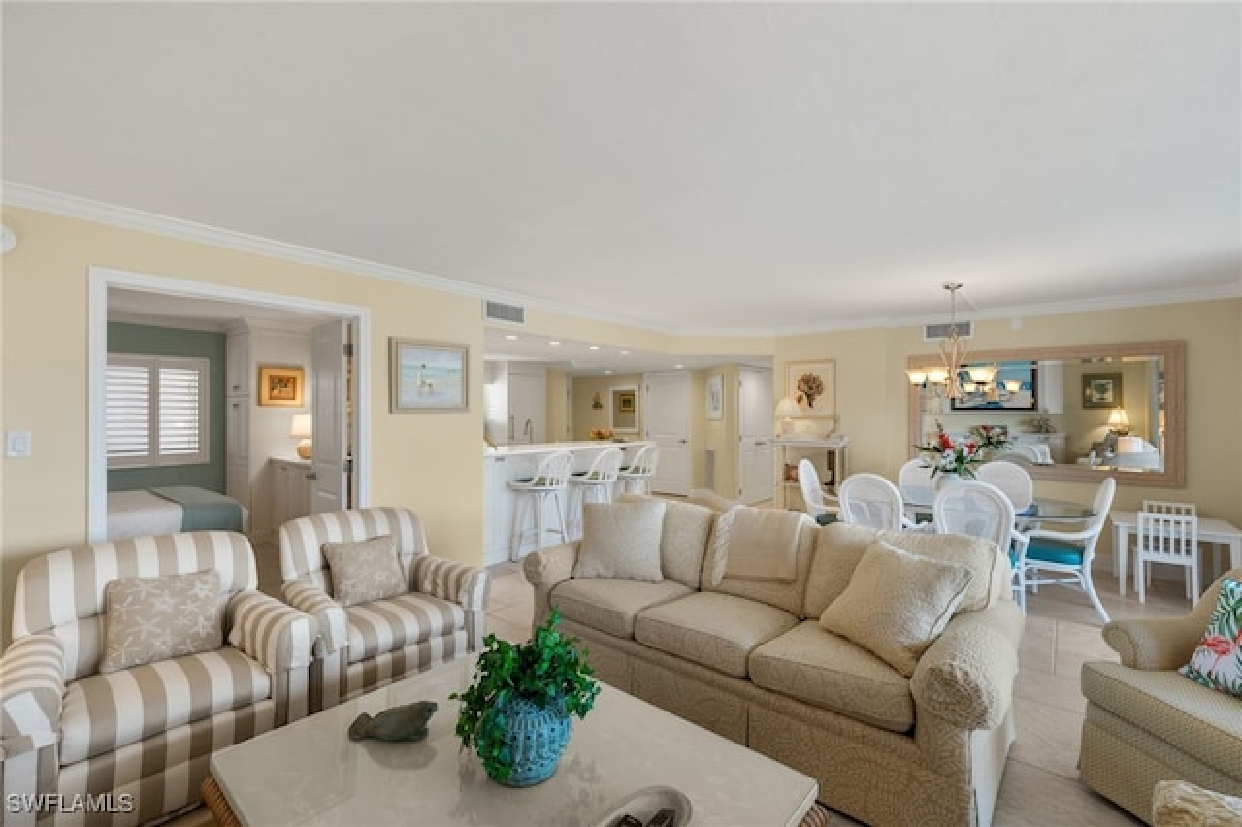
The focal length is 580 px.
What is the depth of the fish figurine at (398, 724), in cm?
179.5
